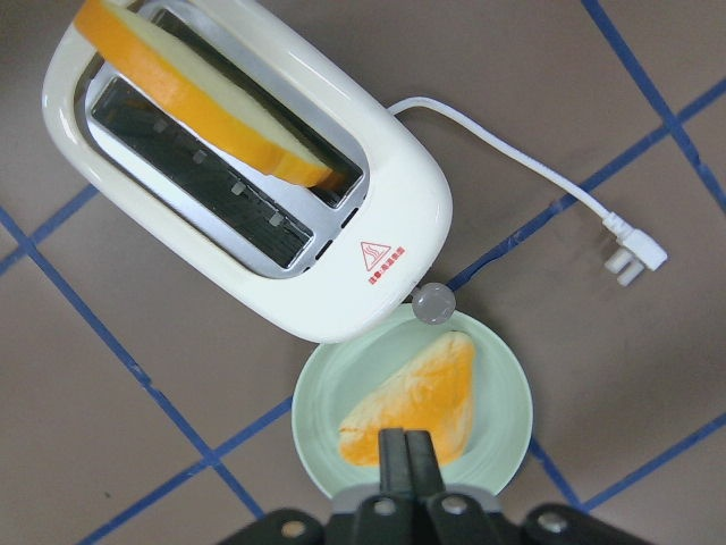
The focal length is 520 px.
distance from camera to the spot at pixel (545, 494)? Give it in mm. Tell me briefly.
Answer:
In camera coordinates, the spot at pixel (545, 494) has a depth of 467 mm.
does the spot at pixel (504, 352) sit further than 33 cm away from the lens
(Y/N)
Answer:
Y
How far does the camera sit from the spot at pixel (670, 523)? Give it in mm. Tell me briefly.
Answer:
Measured from the camera, the spot at pixel (670, 523) is 467 mm away.
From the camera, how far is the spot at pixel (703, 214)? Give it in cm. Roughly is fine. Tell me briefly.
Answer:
The z-distance from the camera to the spot at pixel (703, 214) is 42 cm.
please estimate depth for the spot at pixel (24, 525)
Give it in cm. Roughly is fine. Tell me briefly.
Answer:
Along the camera's viewing axis, the spot at pixel (24, 525) is 49 cm out.
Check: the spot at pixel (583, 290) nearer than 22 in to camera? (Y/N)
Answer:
Y
